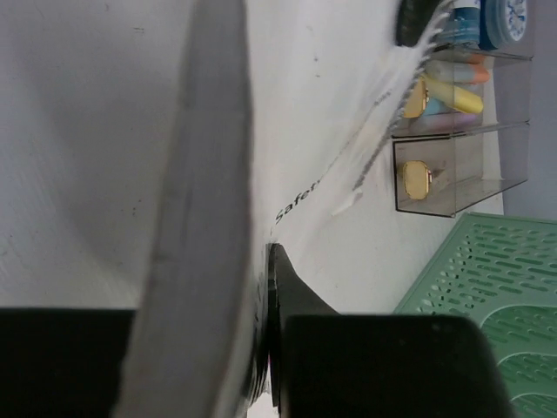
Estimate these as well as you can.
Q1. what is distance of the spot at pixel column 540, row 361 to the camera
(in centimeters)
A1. Roughly 38 centimeters.

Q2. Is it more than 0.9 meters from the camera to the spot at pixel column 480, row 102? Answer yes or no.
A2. no

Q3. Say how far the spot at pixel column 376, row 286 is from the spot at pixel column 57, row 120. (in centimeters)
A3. Approximately 33 centimeters.

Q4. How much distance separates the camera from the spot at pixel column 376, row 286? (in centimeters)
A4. That's 38 centimeters.

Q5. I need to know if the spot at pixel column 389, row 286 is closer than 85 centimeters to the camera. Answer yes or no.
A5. yes

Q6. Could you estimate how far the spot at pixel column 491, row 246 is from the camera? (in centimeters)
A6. That's 42 centimeters.

